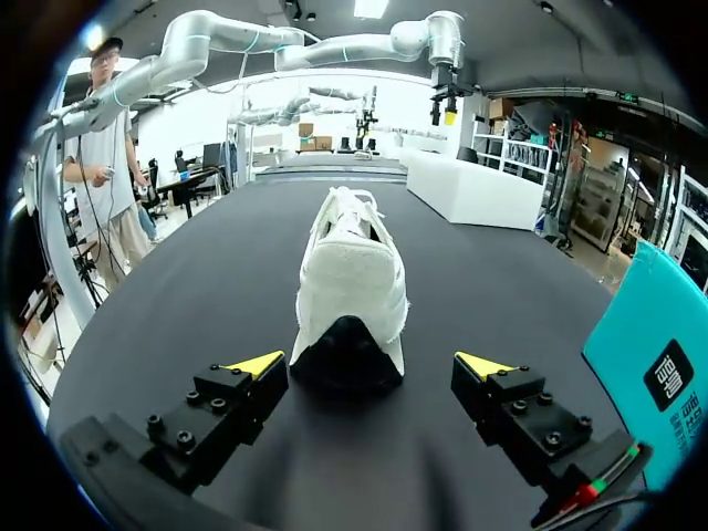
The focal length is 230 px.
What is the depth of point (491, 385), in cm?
6.6
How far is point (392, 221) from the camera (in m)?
0.493
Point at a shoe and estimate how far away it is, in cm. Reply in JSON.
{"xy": [351, 285], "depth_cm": 12.5}
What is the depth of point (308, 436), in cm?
12.6
